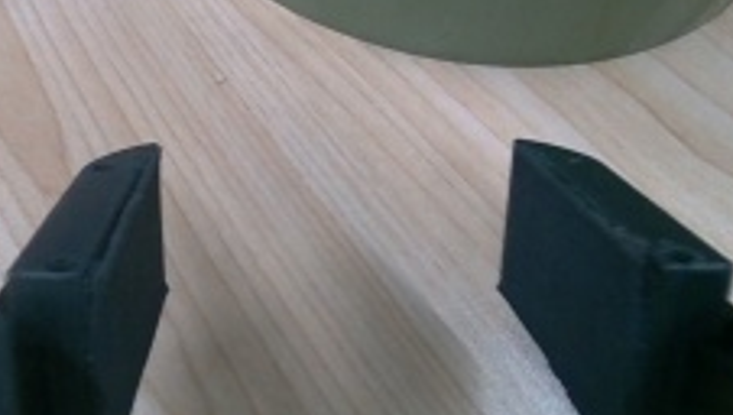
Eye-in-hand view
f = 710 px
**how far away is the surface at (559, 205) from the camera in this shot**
8.7 cm

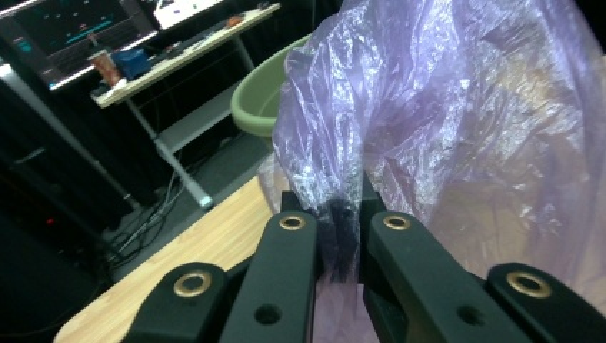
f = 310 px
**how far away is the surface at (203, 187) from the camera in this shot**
190.7 cm

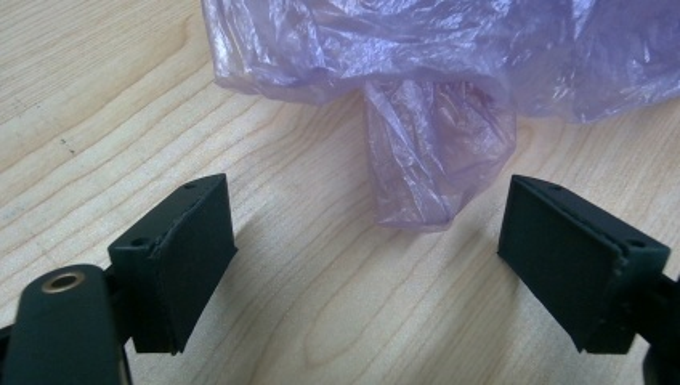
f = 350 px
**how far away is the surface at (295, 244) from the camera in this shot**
10.2 cm

